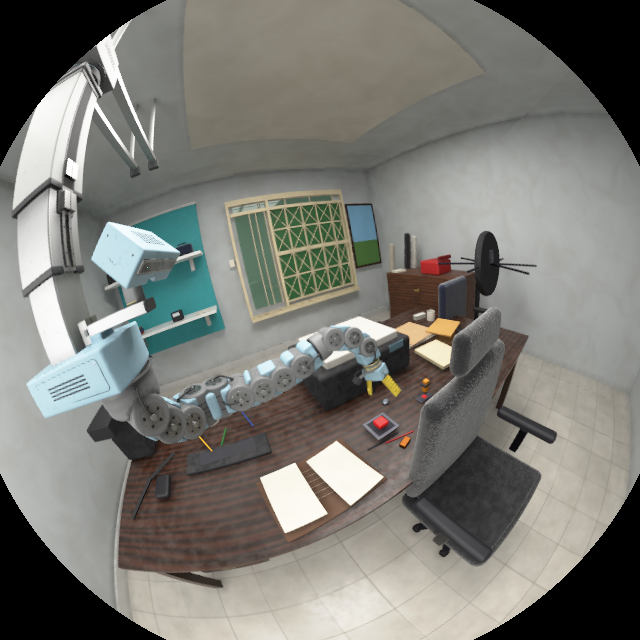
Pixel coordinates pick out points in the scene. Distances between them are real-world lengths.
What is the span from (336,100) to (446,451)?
8.321ft

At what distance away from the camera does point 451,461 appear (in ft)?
2.141

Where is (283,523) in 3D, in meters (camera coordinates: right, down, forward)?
(-0.121, 0.676, 0.474)

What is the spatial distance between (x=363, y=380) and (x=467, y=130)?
3284 millimetres

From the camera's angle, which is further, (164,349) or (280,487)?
(164,349)

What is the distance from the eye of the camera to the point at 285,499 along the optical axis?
1.868 feet

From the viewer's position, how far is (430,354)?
124.6cm

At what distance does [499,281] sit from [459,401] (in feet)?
8.717

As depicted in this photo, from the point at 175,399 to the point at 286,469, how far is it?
52.1 cm

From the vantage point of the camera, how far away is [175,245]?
7.856ft

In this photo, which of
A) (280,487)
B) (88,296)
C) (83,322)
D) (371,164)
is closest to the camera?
(83,322)

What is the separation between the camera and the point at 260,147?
1.956 meters

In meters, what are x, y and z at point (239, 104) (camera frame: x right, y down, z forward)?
(-0.657, -1.758, 1.015)

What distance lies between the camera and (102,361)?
0.220m

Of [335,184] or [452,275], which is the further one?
[335,184]

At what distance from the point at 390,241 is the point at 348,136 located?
2.161 meters

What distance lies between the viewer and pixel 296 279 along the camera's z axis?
3.386 m

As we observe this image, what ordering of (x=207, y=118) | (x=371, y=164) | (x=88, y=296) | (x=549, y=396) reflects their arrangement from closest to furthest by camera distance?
(x=207, y=118), (x=549, y=396), (x=88, y=296), (x=371, y=164)

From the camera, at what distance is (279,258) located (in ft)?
10.441

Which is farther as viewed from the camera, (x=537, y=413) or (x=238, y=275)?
(x=238, y=275)

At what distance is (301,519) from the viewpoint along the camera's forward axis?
1.598 ft

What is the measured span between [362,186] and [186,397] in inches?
172.03

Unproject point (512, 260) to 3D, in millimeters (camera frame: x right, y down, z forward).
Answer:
(2386, -737, 1817)
